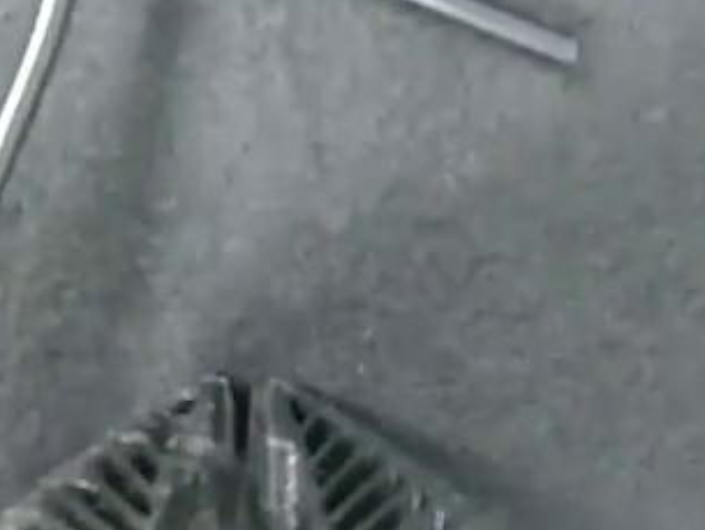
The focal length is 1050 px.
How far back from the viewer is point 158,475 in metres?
0.10

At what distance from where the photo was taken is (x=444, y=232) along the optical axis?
0.387 feet

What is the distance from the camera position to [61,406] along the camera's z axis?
12.3 centimetres

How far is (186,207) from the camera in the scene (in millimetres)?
116

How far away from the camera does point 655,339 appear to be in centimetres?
12.1

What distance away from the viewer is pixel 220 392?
117 mm

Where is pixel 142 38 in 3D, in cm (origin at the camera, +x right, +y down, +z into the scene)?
(-2.2, -2.4, 11.2)

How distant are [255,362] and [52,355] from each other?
0.079 ft

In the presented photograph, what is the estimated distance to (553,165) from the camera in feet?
0.38

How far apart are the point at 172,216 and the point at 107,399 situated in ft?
0.08

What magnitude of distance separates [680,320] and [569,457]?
2.0 centimetres

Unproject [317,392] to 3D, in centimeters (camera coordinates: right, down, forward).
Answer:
(-0.4, 1.5, 12.1)

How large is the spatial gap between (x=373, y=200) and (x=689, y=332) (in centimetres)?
3.9

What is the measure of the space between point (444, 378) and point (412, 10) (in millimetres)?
42

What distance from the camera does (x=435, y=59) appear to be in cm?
11.3

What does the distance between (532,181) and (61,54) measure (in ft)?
0.17

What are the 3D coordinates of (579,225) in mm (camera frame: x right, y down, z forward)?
(25, -4, 118)

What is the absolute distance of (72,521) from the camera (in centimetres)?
9.8
